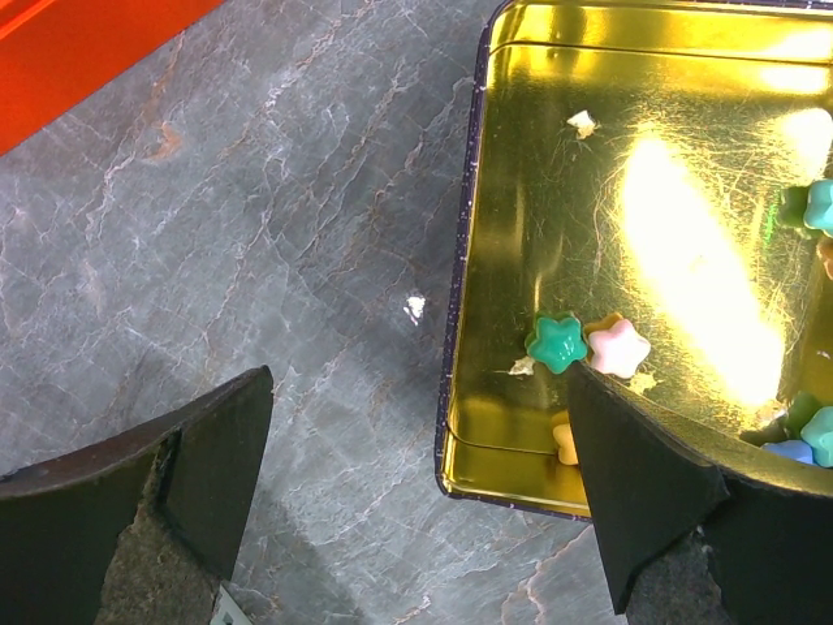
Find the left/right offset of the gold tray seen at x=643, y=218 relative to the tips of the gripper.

right by 91 mm

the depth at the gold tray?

approximately 206 mm

